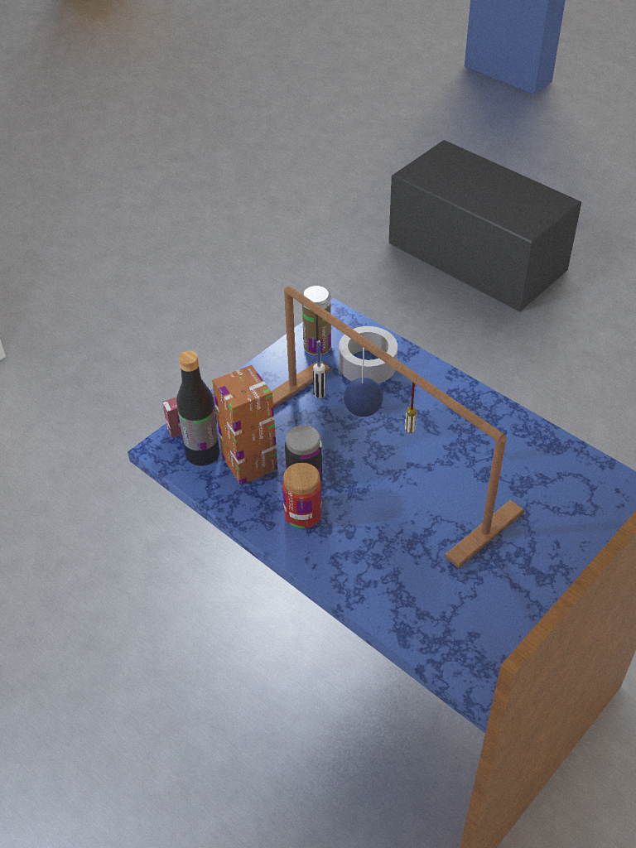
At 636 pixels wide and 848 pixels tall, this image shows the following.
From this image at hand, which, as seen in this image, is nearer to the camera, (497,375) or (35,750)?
(35,750)

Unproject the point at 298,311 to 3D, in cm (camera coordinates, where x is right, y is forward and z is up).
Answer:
(-5.7, 301.7, 32.8)

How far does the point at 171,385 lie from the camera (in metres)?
2.820

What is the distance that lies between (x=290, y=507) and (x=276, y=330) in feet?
4.496

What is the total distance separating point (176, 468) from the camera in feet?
5.854

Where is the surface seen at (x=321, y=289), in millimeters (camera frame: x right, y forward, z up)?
(7, 1893, 247)

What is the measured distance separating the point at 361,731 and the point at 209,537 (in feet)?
1.998

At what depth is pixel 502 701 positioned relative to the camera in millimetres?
1365

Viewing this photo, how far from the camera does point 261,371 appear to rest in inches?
76.46

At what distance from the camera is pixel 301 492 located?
1620mm

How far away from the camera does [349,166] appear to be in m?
3.516

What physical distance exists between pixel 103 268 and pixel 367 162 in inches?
39.13

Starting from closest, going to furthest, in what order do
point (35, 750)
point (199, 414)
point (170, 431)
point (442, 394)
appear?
point (442, 394)
point (199, 414)
point (170, 431)
point (35, 750)

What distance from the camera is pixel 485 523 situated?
1643 mm

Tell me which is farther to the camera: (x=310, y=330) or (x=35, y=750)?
(x=35, y=750)

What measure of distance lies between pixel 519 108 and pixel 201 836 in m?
2.793

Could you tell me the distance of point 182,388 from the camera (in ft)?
5.494
